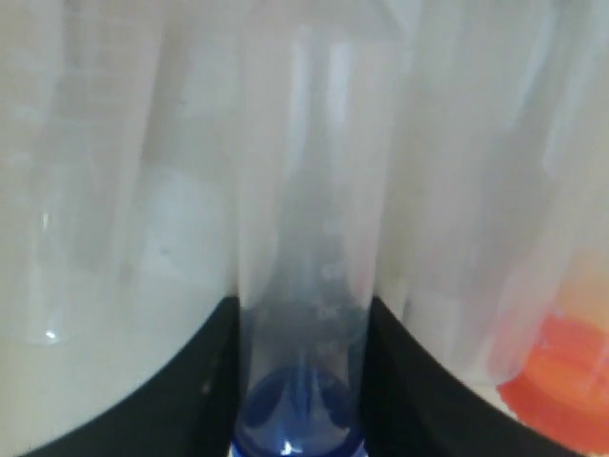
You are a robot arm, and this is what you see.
### Find the depth of the point at (35, 438). Give it in inches. Leave out the unit.
6.1

### How far does the point at (607, 214) lie from the point of view of this shot, in inches? Leave out the unit.
4.4

### What's the distance to the point at (492, 14) from the camera position, in inches? Leave out the unit.
3.7

### Camera-to-point at (599, 103) range, in inches? Leave out the unit.
3.9

### What's the spatial distance between the point at (607, 214) and the point at (582, 270), in inches? Leave out the unit.
0.6

### What's the z-distance of the point at (448, 228) from the camera, in inches? Leave out the unit.
4.6

### Distance, the point at (492, 14) to the point at (35, 438), in inches? Leave out the unit.
7.1

### distance camera the point at (126, 318)
Give it in inches. Leave out the unit.
5.2

